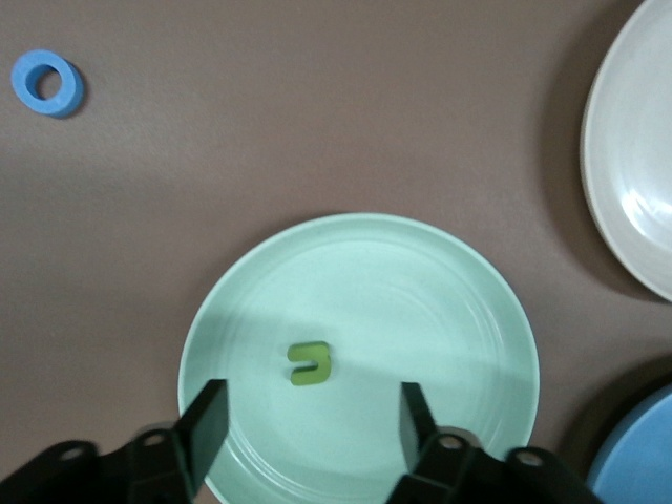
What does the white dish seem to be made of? Glazed ceramic or plastic
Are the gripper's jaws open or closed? Open
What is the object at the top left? A blue ring, like a letter O
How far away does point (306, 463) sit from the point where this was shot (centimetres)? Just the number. 24.4
